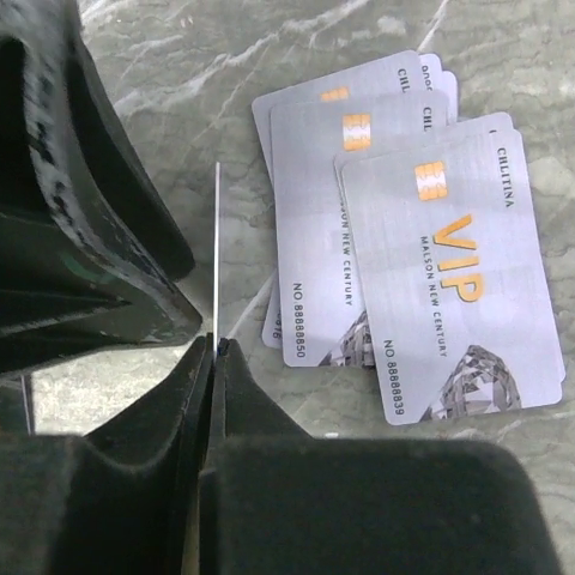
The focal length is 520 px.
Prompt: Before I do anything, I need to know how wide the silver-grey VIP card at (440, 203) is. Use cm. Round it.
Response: 5

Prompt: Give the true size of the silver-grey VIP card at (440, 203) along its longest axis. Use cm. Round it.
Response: 8

